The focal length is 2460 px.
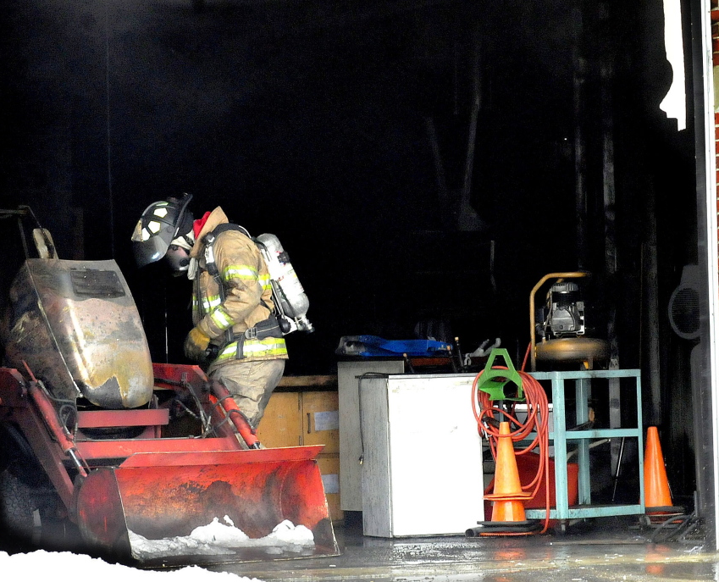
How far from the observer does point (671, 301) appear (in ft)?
65.3

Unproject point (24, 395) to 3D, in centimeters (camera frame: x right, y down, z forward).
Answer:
(-206, 64, 1514)

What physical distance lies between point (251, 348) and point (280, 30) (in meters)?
11.6

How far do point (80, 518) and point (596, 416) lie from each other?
40.2 ft

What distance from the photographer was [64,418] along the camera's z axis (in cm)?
1492

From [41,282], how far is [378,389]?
2.89 metres

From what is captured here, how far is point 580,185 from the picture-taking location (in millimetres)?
26869

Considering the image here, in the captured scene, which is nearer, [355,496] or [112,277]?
[112,277]

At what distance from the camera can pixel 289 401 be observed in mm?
19900

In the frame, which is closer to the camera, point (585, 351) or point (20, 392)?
point (20, 392)

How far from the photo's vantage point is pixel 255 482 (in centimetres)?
1529

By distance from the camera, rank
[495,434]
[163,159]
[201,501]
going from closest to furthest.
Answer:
[201,501] → [495,434] → [163,159]

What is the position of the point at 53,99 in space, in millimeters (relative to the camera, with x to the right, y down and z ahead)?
(-3332, -2086, 26843)

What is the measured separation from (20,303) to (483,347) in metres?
7.42

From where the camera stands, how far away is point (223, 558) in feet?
46.5

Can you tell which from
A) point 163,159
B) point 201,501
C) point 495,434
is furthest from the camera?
point 163,159

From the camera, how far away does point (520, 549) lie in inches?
647

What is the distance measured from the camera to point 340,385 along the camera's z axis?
19901mm

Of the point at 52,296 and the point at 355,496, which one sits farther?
the point at 355,496

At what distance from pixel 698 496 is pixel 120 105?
12.8 meters

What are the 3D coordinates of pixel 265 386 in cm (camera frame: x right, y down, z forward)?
(-66, 67, 1732)

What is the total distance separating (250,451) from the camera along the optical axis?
1456 cm

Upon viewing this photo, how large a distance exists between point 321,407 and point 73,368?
4.83m
